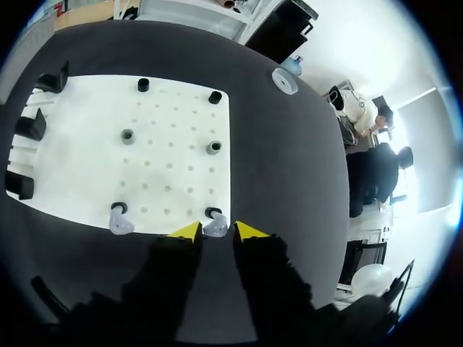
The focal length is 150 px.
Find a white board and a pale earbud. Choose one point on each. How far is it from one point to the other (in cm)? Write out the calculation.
White board: pixel (174, 174), depth ~ 13.0 cm
Pale earbud: pixel (215, 228), depth ~ 10.1 cm
Offset across the image ~ 5.2 cm
Depth offset = 13.0 - 10.1 = 2.9 cm
Distance = sqrt(offset across the image**2 + depth offset**2) = sqrt(5.2**2 + 2.9**2) = 6.0 cm
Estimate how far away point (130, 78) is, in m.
0.126
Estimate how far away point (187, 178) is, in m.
0.134
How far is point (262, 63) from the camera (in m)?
0.246
